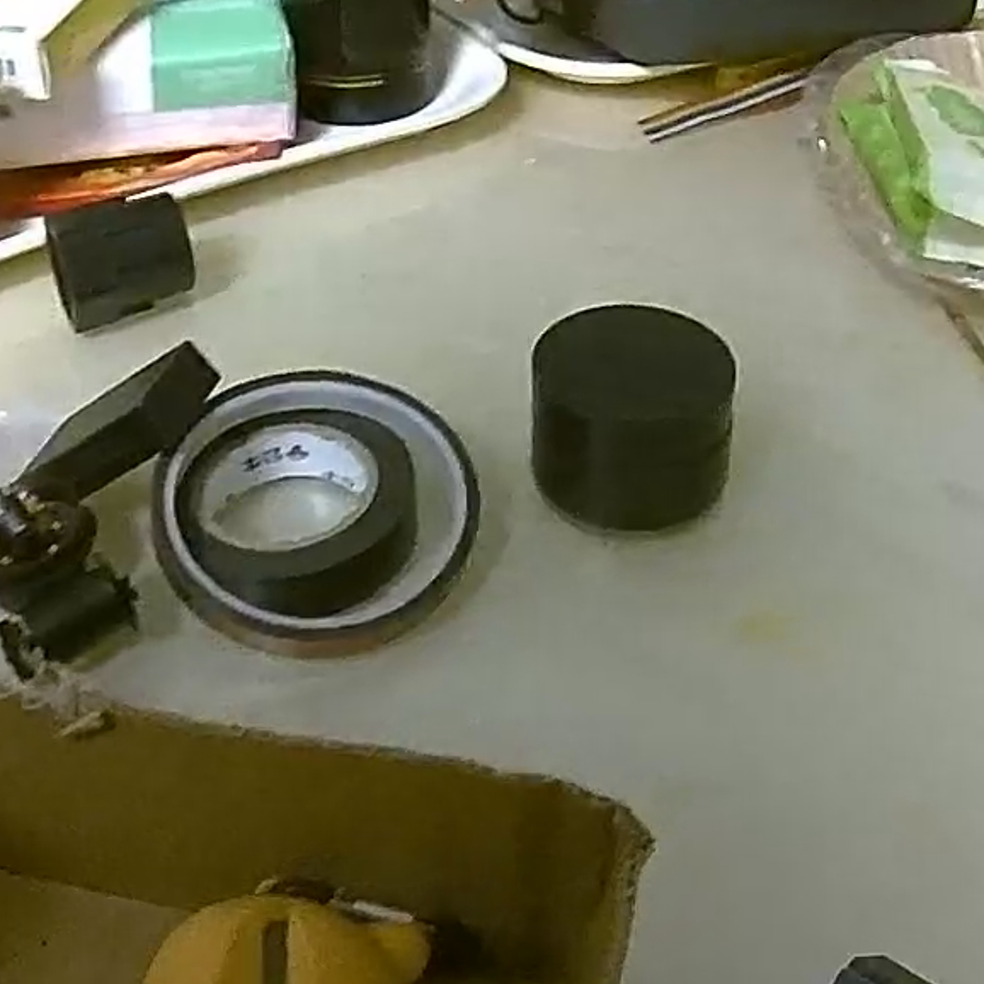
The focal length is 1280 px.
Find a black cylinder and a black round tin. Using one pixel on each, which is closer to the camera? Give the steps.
Black cylinder: pixel (120, 261), depth ≈ 41.9 cm
Black round tin: pixel (630, 438), depth ≈ 33.1 cm
Comparison: 33.1 < 41.9
Closer to the camera: black round tin
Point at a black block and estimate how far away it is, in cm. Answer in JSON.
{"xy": [126, 428], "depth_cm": 33.6}
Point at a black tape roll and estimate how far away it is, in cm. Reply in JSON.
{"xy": [314, 508], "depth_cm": 37.0}
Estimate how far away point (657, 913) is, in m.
0.283
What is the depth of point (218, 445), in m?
0.358
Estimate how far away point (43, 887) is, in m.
0.286
